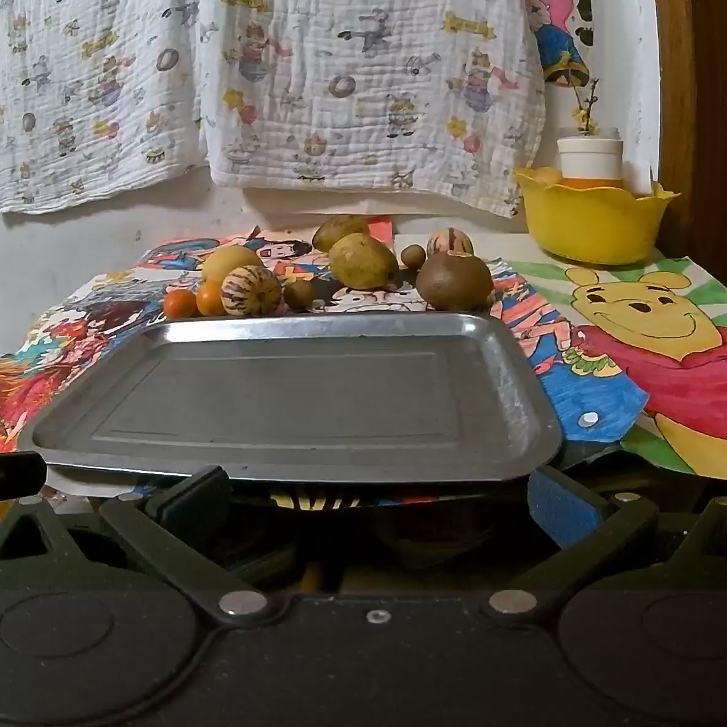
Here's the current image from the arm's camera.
Prompt: If this image were projected onto a thin translucent screen, which side of the striped melon-like fruit near (249, 292) would the brown kiwi-like fruit near (453, 280) seem to be on, left or right, to someone standing behind the screen?
1) left 2) right
Response: 1) left

Prompt: Quick one: tapping the striped melon-like fruit near (249, 292) to move it nearer the brown kiwi-like fruit near (453, 280). right or left side, as seen in the image?
1) left 2) right
Response: 1) left

